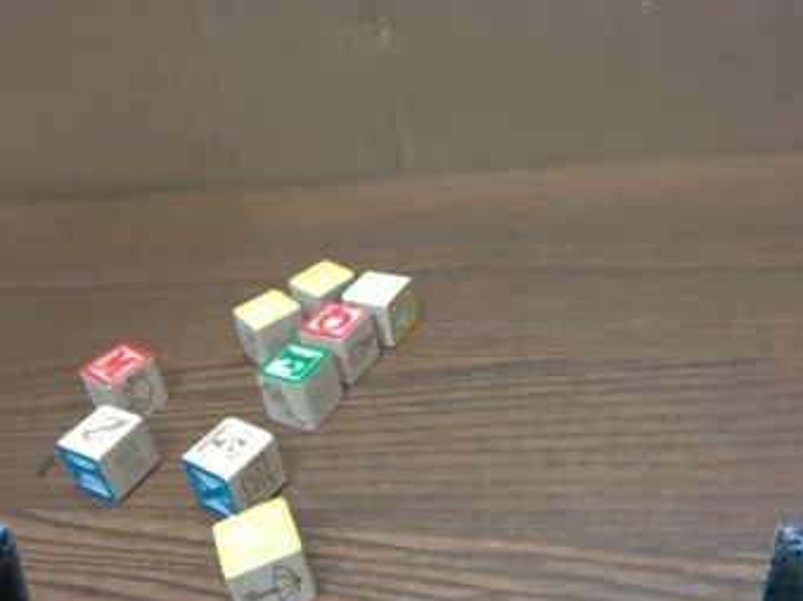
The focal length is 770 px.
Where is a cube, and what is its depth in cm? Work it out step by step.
Location: (261, 554)
Edge pixels: (226, 575), (302, 549)
Apparent size = √((302 − 226)² + (575 − 549)²) = 80 px
Real size ≈ 2.9 cm
Distance = focal length × real size / apparent size = 770 × 2.9 / 80 = 27.9 cm
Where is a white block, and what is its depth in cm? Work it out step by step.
Location: (107, 453)
Edge pixels: (77, 480), (144, 424)
Apparent size = √((144 − 77)² + (480 − 424)²) = 87 px
Real size ≈ 4.1 cm
Distance = focal length × real size / apparent size = 770 × 4.1 / 87 = 36.3 cm
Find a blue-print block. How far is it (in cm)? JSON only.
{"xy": [214, 493], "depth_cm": 33.7}
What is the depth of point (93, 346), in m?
0.492
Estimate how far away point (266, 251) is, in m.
0.565
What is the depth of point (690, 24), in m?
0.536
